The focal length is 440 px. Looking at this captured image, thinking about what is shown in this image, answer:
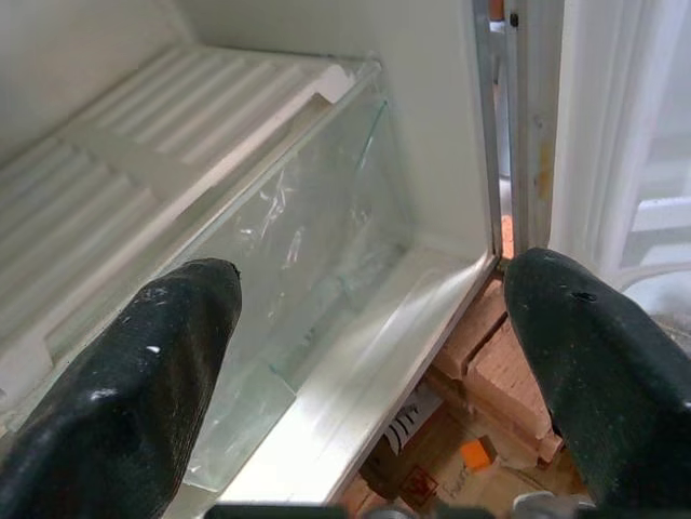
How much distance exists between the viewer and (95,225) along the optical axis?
28.9 cm

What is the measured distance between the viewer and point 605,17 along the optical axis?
0.227 metres

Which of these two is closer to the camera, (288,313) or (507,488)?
(288,313)

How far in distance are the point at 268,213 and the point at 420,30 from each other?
0.174m

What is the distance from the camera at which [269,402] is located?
41.9 centimetres

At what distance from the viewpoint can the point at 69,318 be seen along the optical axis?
0.252m

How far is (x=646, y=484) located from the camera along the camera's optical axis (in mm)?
63

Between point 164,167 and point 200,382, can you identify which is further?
point 164,167

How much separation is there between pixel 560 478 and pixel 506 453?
64mm

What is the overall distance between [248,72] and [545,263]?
34.0cm

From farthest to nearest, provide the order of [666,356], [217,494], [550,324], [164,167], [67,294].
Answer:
[217,494], [164,167], [67,294], [550,324], [666,356]

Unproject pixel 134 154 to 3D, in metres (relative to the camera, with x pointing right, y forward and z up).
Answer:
(-0.162, 0.339, 0.080)

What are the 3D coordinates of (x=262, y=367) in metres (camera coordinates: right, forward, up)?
(-0.075, 0.401, -0.099)

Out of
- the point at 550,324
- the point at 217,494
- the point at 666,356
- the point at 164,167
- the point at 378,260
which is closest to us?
the point at 666,356

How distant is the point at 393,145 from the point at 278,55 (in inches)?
5.02

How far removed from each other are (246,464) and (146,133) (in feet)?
0.997

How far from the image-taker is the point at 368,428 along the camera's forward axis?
400 millimetres

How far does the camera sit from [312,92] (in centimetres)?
32.3

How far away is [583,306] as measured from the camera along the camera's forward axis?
0.072m

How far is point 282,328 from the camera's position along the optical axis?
0.402 metres

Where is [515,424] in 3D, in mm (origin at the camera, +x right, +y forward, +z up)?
(179, 461, -174)

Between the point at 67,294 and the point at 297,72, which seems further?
the point at 297,72

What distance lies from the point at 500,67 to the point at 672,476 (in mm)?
310
